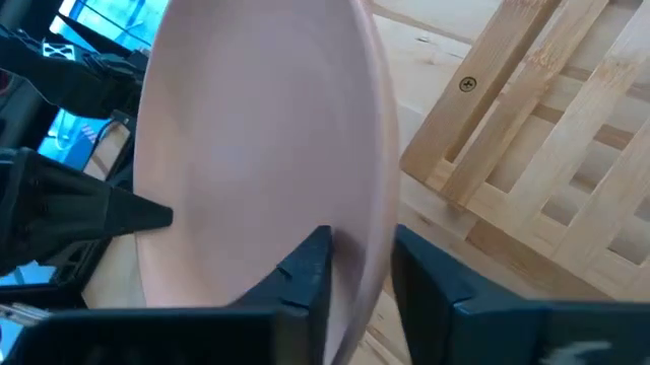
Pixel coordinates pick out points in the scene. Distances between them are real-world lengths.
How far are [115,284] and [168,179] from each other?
45.1 centimetres

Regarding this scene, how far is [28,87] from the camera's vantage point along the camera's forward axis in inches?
27.27

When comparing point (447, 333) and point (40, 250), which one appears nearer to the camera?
point (447, 333)

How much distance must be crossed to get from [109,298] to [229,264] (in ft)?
1.679

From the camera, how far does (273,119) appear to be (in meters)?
0.150

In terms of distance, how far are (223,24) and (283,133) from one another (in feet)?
0.238

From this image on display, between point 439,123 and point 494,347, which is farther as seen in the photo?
point 439,123

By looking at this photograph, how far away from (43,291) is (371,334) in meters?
0.551

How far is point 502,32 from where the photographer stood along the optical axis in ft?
0.561

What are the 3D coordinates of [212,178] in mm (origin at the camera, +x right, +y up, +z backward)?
(-69, 2, -189)

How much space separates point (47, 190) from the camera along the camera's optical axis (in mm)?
181

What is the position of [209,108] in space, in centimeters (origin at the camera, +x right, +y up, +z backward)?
(-7.0, 4.3, -18.9)

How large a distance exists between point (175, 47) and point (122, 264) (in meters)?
0.488

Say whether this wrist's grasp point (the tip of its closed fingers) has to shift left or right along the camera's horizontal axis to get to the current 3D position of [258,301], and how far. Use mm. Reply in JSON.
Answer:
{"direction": "left", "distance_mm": 24}

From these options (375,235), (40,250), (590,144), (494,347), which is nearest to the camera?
(494,347)

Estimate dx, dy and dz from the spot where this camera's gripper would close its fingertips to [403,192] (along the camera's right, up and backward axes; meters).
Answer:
(0.066, 0.009, -0.243)

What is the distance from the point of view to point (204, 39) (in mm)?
180

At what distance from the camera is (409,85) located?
371mm

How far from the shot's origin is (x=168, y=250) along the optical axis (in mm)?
199

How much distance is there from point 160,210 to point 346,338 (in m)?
0.167

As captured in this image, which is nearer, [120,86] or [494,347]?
[494,347]

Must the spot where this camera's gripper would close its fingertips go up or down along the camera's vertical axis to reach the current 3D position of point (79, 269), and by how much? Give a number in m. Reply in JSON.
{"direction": "down", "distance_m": 0.133}

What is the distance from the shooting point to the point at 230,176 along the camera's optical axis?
0.584 feet

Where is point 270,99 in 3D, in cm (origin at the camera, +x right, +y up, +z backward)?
(-2.8, 3.8, -15.1)

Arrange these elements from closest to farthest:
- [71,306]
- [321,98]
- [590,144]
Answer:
[321,98] < [590,144] < [71,306]

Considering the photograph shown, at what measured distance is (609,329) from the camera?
35 mm

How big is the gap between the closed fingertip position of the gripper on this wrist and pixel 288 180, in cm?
4.8
